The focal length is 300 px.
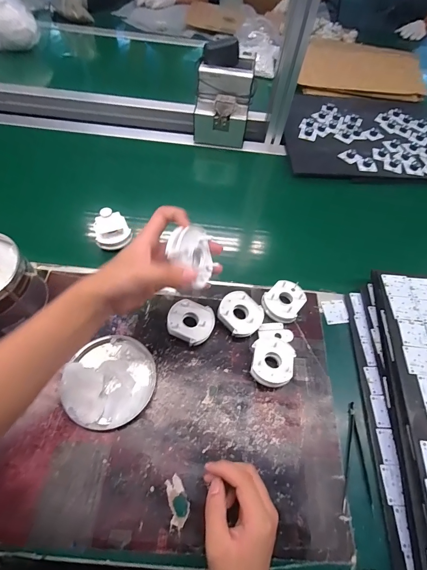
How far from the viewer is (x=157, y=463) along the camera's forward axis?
398 millimetres

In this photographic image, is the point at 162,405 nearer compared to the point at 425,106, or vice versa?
the point at 162,405

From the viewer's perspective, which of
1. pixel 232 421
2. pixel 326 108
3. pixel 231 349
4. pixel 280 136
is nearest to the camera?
pixel 232 421

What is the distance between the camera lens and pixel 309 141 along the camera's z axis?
782 millimetres

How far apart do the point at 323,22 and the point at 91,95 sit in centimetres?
98.6

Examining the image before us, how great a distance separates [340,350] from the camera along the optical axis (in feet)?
1.633

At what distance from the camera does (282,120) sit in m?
0.735

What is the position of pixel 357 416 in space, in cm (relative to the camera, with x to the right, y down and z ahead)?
(20.8, 19.0, 44.1)

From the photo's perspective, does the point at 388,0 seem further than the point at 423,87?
Yes

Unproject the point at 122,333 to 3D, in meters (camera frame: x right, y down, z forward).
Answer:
(-0.145, 0.077, 0.488)

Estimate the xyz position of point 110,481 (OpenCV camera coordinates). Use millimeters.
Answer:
(-130, 249, 386)

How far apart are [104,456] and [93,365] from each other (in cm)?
12.2

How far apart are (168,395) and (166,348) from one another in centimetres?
7.3

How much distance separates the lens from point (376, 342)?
0.491 m

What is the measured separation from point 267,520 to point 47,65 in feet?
4.423

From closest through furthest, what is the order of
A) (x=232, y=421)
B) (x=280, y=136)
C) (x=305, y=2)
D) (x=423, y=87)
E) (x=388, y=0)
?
(x=232, y=421) → (x=305, y=2) → (x=280, y=136) → (x=423, y=87) → (x=388, y=0)

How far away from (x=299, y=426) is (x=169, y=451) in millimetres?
184

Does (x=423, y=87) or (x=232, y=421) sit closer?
(x=232, y=421)

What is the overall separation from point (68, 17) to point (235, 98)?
876mm

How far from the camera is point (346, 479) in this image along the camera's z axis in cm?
40.1

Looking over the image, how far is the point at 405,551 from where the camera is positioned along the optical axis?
361 millimetres

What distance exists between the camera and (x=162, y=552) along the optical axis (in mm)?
355

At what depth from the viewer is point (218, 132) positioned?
73.5 centimetres
